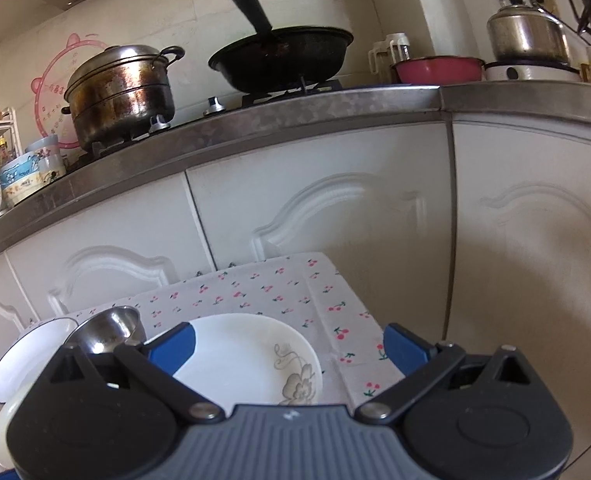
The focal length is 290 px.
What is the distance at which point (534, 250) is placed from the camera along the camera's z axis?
0.255 metres

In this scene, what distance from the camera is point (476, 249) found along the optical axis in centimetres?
37.7

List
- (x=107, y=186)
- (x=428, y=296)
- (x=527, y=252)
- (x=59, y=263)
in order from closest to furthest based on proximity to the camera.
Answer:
(x=527, y=252) < (x=107, y=186) < (x=59, y=263) < (x=428, y=296)

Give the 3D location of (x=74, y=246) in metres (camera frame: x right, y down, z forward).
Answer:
(-0.331, 0.004, 0.340)

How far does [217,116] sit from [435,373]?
12.67 inches

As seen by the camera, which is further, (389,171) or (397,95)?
(389,171)

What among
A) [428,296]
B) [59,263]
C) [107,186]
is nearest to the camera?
[107,186]

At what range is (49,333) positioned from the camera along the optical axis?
0.876 feet

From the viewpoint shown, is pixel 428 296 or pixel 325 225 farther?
pixel 428 296

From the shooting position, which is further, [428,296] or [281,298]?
[428,296]

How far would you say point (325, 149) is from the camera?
35.7cm

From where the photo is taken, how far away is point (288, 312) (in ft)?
0.903

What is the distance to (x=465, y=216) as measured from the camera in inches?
15.23

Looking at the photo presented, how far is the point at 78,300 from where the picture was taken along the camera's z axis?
0.368 m

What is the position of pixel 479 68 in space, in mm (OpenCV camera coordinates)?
(349, -330, 392)

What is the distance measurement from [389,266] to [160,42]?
0.853 m

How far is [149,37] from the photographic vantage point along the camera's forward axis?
62.0 cm

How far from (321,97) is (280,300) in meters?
0.237

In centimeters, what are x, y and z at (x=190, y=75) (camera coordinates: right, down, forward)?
(-29.7, -47.9, 69.4)

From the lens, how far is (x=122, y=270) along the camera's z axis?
0.368m

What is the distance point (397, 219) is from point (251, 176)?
0.218m

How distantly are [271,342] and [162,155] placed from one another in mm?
246

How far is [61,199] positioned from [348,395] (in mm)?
406
